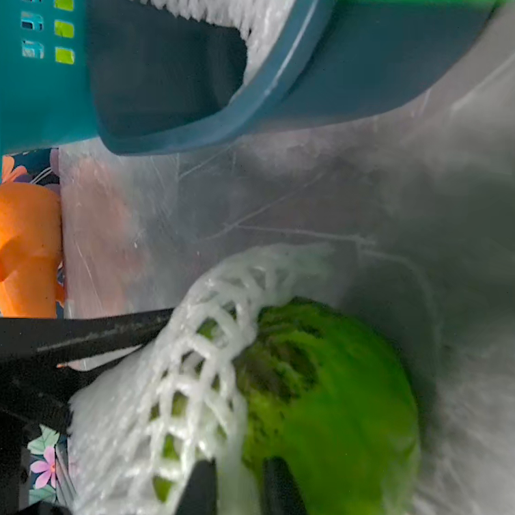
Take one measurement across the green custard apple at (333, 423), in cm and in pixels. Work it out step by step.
Actual size ≈ 5.3 cm
Opposite edges: (256, 336), (406, 506)
Apparent size = √((406 - 256)² + (506 - 336)²) = 227 px
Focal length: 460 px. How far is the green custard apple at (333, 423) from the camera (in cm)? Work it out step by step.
Depth = focal length × actual size / apparent size = 460 × 5.3 / 227 = 10.7 cm
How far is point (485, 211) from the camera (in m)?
0.119
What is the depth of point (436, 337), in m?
0.133
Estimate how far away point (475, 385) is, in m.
0.124
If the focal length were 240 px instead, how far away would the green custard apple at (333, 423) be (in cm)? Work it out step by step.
Depth = focal length × actual size / apparent size = 240 × 5.3 / 227 = 5.6 cm
